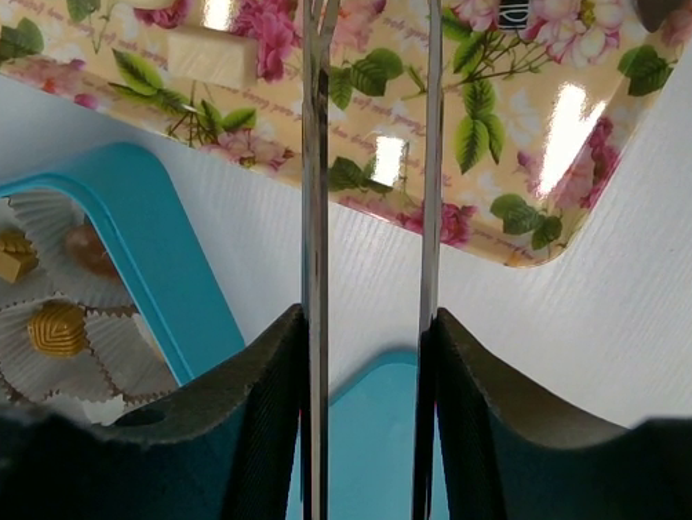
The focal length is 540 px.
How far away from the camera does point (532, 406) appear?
80 mm

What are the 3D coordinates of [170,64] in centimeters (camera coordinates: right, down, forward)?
(-7.3, -8.1, 22.6)

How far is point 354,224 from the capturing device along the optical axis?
0.262 m

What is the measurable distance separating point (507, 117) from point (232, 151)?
121mm

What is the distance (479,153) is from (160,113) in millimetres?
143

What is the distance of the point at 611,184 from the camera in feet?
0.760

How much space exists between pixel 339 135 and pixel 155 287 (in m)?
0.105

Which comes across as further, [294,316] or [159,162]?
[159,162]

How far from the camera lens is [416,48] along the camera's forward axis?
219 mm

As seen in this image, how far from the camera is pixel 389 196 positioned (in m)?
0.247

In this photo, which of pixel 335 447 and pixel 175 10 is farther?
pixel 335 447

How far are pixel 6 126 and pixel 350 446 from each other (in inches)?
9.86

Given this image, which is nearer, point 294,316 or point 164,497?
point 164,497

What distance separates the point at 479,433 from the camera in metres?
0.076

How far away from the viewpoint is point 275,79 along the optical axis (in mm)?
235

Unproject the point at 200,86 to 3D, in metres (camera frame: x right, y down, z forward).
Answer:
(-0.065, -0.077, 0.243)

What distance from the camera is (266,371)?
0.096 m

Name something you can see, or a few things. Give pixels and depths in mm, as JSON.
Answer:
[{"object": "white bar", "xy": [210, 54], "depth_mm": 221}, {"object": "flowery tray", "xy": [542, 218], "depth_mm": 243}]
